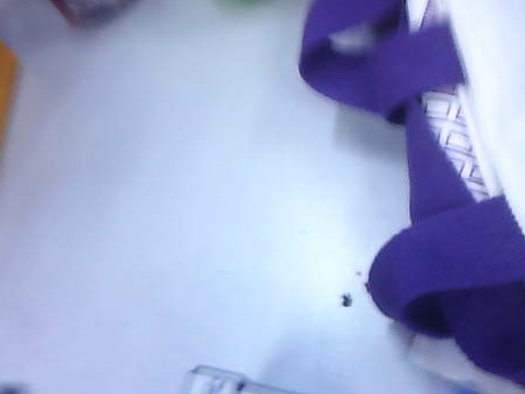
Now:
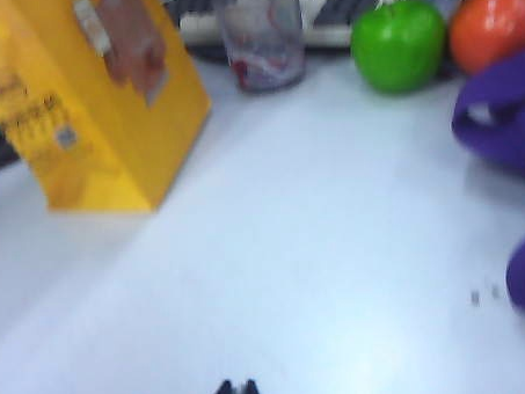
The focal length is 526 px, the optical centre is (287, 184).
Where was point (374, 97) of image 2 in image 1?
[226, 6]
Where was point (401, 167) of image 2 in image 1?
[261, 114]
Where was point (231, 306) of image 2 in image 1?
[75, 356]
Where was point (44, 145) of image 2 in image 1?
out of view
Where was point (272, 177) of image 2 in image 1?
[112, 154]
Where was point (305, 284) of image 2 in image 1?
[156, 310]
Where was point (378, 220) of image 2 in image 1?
[236, 201]
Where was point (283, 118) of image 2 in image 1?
[120, 58]
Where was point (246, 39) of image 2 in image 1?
out of view
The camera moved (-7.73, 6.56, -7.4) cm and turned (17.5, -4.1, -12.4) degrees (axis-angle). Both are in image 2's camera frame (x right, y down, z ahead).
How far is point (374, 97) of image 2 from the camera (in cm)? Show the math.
Same point in image 1: (226, 6)
Lens distortion: small
With the camera's turn undone = (226, 6) rotated by (-17.5, 4.1, 12.4) degrees = (287, 168)
Disparity in x = 287 - 374 = -87 px
Pixels from centre = 287 - 287 = 0 px
Depth = (focal length * move right - pixels from centre * move ahead) / disparity = (526 * (-7.73) - 0 * (-7.4)) / (-87) = (-4065.98 - 0) / (-87) = -4065.98 / (-87) = 46.7 cm
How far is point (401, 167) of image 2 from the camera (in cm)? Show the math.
Same point in image 1: (261, 114)
Lens distortion: small
With the camera's turn undone = (261, 114) rotated by (-17.5, 4.1, 12.4) degrees = (297, 275)
Disparity in y = 275 - 167 = 108 px
Pixels from centre = 275 - 184 = 91 px
Depth = (focal length * move down - pixels from centre * move ahead) / disparity = (526 * 6.56 - 91 * (-7.4)) / 108 = (3450.56 - (-673.4)) / 108 = 4123.96 / 108 = 38.2 cm
